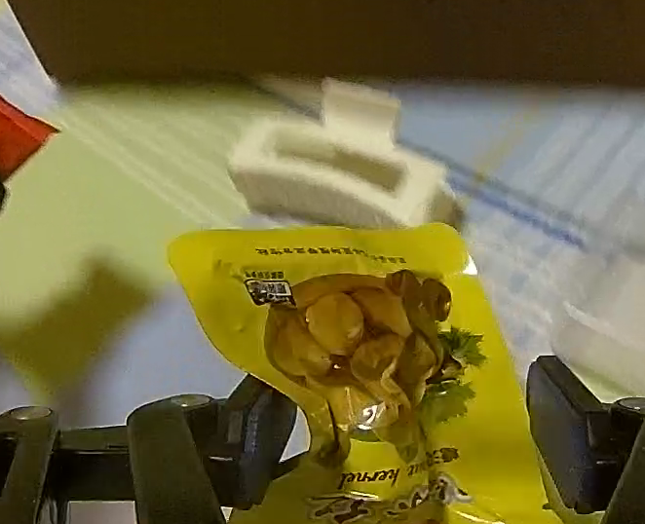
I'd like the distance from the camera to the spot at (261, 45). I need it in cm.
Around 32.9 cm
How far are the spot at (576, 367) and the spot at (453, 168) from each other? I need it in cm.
Around 10.1 cm
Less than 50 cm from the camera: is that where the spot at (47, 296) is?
Yes
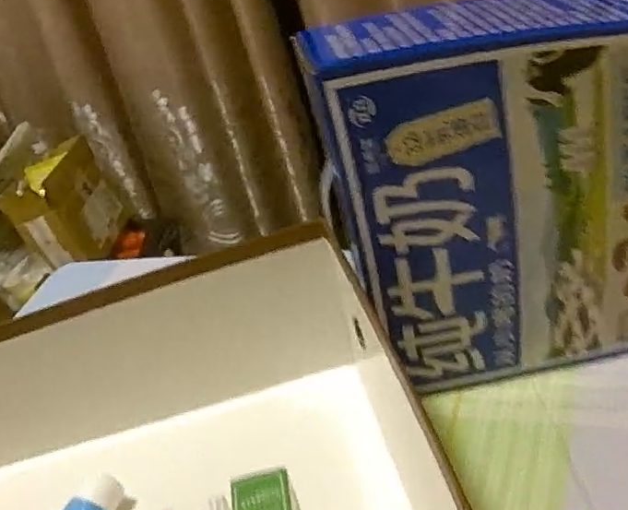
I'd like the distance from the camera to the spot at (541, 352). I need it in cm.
Around 42.8 cm
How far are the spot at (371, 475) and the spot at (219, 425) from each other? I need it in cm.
Around 11.6 cm
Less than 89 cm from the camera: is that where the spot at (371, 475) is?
Yes
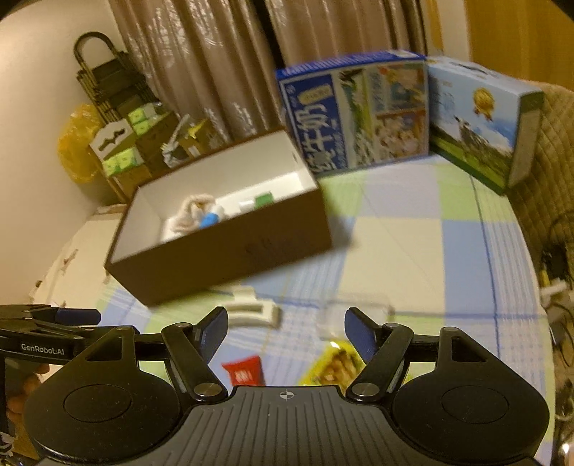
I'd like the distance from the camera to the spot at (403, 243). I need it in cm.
Around 37.7 cm
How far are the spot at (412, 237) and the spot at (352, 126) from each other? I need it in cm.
Around 23.2 cm
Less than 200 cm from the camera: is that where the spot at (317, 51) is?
Yes
